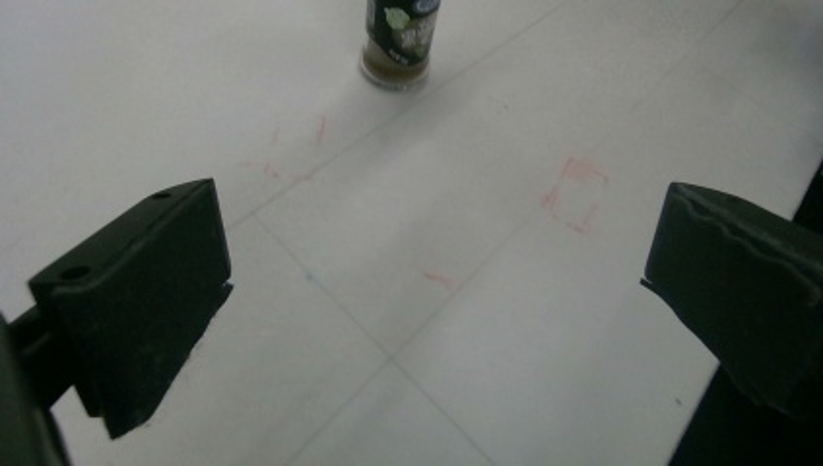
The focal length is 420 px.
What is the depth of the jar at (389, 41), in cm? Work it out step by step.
Physical size ≈ 3.4 cm
Edges: (366, 39), (430, 45)
Apparent size = sqrt((430 - 366)^2 + (45 - 39)^2) = 64 px
Distance from the camera = focal length * physical size / apparent size = 420 * 3.4 / 64 = 22.3 cm
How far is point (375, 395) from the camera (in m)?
0.164
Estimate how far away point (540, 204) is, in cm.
22.0
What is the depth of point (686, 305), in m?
0.077
